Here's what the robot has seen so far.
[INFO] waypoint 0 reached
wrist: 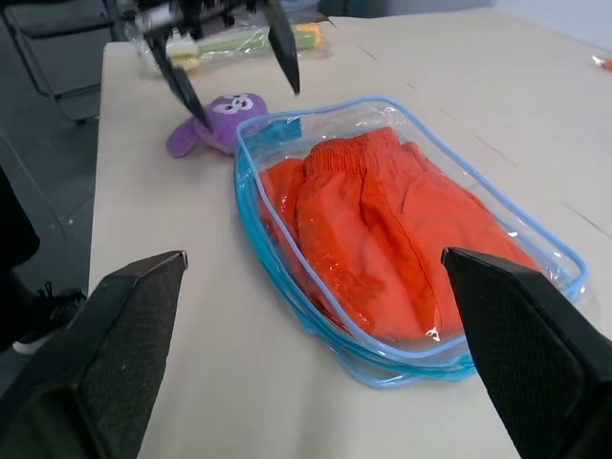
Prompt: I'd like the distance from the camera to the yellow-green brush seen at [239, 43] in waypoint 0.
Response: approx. 21.4 inches

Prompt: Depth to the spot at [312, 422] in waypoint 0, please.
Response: approx. 7.5 inches

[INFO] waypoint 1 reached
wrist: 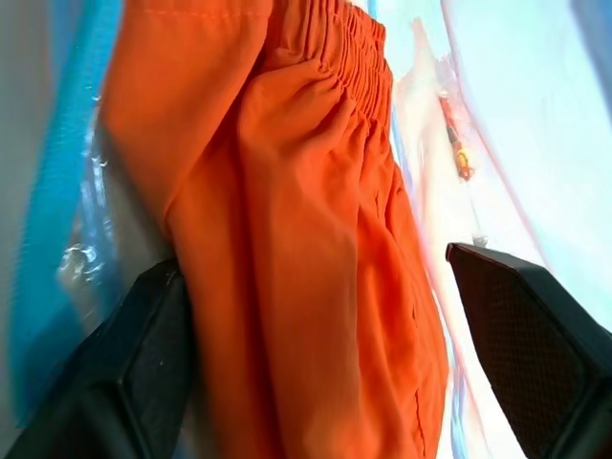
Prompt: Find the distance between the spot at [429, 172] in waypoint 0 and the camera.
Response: approx. 12.0 inches

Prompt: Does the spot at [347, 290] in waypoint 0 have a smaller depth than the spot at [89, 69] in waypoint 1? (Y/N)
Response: N

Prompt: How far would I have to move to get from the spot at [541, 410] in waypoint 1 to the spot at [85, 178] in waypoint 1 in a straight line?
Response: approx. 3.9 inches

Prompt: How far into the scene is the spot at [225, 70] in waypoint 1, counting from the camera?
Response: approx. 3.5 inches

